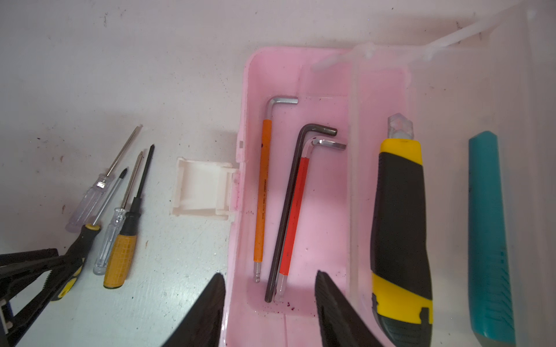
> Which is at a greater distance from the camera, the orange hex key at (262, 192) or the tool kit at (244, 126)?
orange hex key
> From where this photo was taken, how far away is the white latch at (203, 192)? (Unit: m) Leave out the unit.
0.178
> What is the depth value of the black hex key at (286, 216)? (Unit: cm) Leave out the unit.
22.9
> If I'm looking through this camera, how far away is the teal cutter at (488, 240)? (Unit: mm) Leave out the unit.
140
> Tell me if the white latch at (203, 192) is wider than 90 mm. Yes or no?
No.
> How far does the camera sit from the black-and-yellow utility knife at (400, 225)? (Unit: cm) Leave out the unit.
14.1
